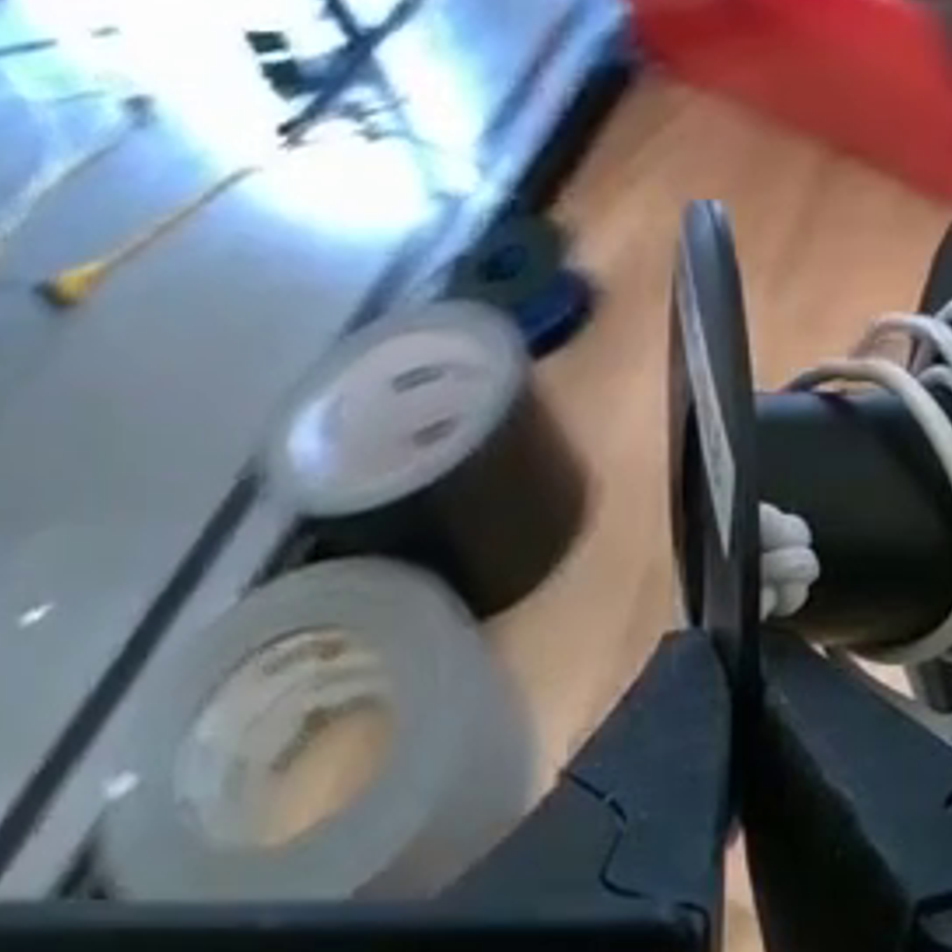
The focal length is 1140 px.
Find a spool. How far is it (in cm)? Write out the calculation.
Position in the image: (421, 463)
Edge pixels: (307, 533), (548, 412)
Size in the image = sqrt((548 - 307)^2 + (533 - 412)^2) = 270 px
Actual size: about 9.9 cm
Distance = focal length * actual size / size in the image = 1140 * 9.9 / 270 = 41.8 cm
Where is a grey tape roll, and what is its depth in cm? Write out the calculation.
Position in the image: (351, 635)
Edge pixels: (142, 733), (527, 727)
Size in the image = sqrt((527 - 142)^2 + (733 - 727)^2) = 385 px
Actual size: about 13.6 cm
Distance = focal length * actual size / size in the image = 1140 * 13.6 / 385 = 40.3 cm
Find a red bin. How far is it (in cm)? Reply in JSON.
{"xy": [799, 33], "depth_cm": 51.4}
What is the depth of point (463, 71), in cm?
297.8
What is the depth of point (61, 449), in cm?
239.2
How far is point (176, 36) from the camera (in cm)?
379.2
